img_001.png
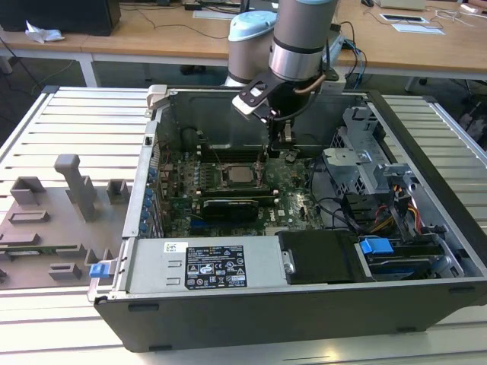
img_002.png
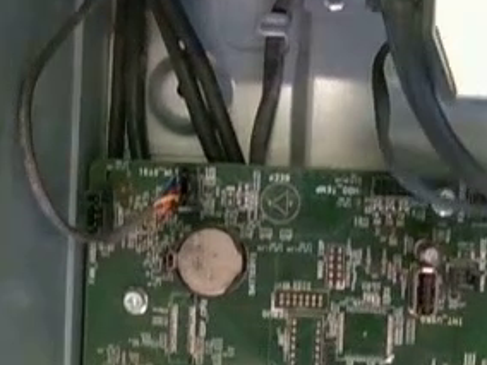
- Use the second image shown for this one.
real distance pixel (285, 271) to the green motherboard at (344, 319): 23 millimeters
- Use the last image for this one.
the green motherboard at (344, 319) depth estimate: 207 millimeters
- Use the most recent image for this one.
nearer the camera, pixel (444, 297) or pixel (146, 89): pixel (444, 297)
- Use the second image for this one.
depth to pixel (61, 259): 206 millimeters
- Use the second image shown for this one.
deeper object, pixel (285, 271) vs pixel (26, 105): pixel (285, 271)
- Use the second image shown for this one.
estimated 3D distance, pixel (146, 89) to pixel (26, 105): 60 millimeters
